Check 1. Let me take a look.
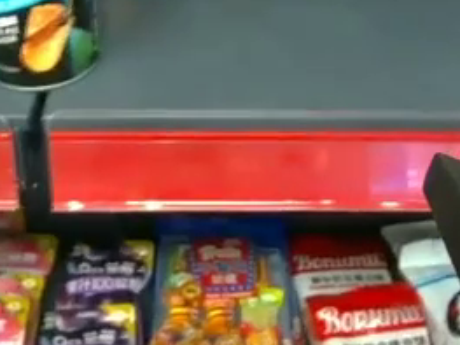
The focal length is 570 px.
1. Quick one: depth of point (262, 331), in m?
0.631 m
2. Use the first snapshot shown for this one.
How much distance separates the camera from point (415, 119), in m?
0.295 m
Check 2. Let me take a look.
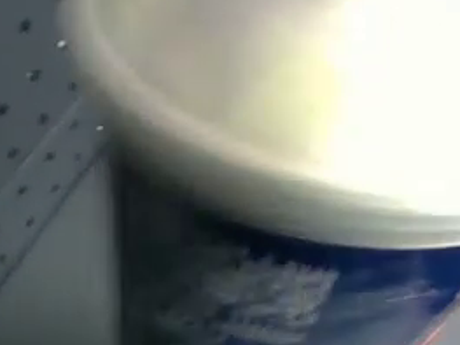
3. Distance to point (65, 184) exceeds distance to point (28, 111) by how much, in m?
0.059 m
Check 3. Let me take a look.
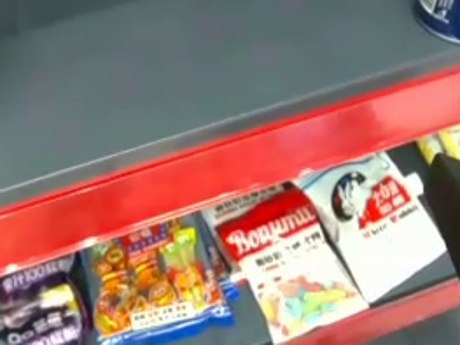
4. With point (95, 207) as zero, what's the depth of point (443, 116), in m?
0.057 m
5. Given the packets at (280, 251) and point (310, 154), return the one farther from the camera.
the packets at (280, 251)
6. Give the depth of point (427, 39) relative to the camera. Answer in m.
0.388 m
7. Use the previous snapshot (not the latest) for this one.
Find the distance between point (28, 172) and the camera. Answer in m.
0.267 m
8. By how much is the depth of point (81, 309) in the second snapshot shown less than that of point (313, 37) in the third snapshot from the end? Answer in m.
0.087 m
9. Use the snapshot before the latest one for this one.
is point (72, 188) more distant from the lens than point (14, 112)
yes
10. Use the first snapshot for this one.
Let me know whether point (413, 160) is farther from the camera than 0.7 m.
no
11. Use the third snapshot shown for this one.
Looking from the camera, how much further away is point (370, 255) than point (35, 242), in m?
0.414 m
